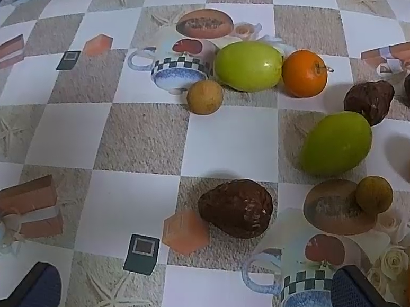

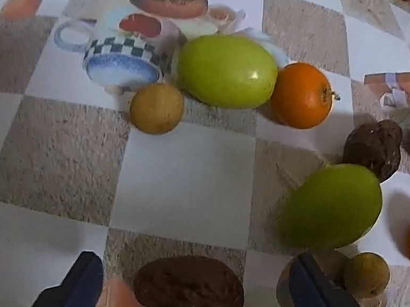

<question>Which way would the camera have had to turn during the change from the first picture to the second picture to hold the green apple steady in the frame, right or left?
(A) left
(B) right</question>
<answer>A</answer>
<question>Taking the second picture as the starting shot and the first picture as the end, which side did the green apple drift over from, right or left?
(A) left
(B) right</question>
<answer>A</answer>
